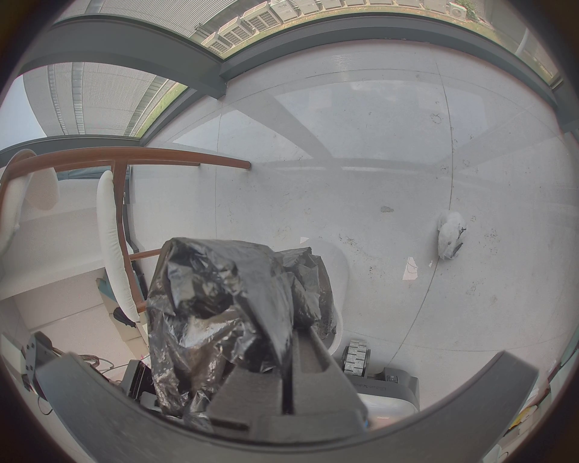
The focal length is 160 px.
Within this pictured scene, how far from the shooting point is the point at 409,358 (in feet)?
1.175

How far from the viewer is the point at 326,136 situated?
369 millimetres

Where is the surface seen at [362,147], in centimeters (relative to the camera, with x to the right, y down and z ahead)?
(17.7, -21.5, 33.5)

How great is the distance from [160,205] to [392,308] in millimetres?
1431

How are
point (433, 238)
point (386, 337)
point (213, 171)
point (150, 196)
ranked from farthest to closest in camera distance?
point (150, 196), point (213, 171), point (386, 337), point (433, 238)

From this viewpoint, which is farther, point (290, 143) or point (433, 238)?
point (290, 143)

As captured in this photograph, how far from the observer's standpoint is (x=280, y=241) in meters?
0.499

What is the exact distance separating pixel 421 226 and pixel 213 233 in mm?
746

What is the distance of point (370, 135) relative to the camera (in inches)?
12.51

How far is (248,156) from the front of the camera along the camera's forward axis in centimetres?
49.7

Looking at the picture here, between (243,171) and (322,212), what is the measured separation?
315 millimetres

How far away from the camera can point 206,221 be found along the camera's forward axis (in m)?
0.671

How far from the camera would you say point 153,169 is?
37.43 inches

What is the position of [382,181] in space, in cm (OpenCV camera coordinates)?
(22.0, -12.7, 33.0)

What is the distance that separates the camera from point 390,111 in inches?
10.95

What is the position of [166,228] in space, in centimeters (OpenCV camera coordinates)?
(-87.2, -4.2, 93.7)

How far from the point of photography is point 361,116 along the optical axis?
0.315 meters

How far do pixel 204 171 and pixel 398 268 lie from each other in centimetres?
79.9

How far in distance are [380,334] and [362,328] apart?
0.202 feet

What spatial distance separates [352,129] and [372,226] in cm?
25.1

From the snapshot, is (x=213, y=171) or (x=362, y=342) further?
(x=213, y=171)

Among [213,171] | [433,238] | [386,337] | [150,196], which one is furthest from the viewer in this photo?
[150,196]

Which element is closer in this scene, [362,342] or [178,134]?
[362,342]
